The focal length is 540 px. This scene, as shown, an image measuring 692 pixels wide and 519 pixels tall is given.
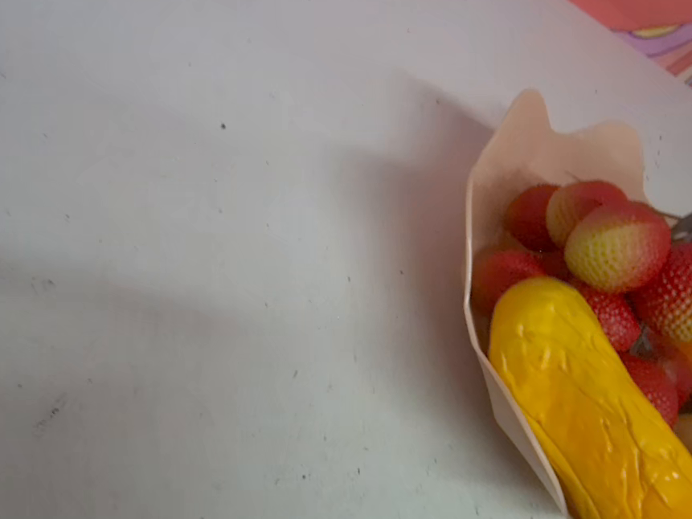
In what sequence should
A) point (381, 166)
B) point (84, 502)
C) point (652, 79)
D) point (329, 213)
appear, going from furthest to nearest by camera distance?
point (652, 79)
point (381, 166)
point (329, 213)
point (84, 502)

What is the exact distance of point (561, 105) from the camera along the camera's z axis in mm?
476

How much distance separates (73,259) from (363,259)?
0.14 meters

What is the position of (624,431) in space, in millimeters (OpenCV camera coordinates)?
(103, 60, 202)

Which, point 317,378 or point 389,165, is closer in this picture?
point 317,378

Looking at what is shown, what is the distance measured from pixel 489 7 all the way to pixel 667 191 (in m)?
0.23

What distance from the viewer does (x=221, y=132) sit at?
10.34 inches

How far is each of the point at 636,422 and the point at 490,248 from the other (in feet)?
0.40

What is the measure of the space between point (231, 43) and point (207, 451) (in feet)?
0.65

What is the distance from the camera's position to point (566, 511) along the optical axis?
0.21 m

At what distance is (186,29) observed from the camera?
277 millimetres

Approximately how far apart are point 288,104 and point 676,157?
45.4 cm

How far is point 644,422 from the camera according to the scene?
0.20 metres

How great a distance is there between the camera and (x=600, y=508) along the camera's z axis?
0.660 ft

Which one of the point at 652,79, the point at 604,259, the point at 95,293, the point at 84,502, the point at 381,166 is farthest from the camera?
the point at 652,79

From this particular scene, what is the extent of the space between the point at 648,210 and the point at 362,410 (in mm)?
144

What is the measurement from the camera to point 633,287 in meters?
0.23

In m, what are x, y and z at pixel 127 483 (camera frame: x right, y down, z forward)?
(-0.076, 0.073, 0.179)

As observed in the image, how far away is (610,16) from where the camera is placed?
0.64 metres

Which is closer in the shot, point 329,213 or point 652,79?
point 329,213

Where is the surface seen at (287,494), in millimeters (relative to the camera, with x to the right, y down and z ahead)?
(-24, 88, 209)

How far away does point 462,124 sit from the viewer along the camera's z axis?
0.38 m

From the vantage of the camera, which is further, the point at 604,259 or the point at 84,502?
the point at 604,259
